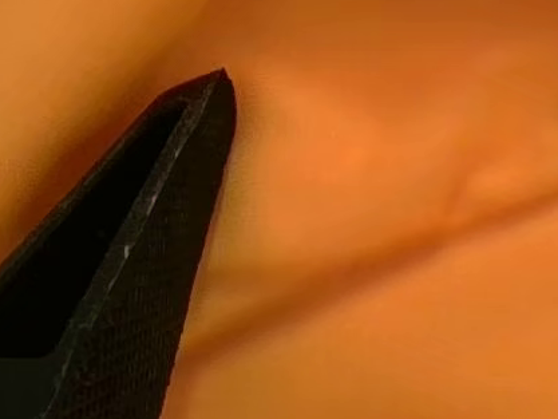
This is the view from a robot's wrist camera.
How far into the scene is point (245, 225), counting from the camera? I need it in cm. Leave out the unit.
13.3
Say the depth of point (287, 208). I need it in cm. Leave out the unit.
13.4
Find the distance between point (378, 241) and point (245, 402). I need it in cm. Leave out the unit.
3.1
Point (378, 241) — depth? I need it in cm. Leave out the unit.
13.6
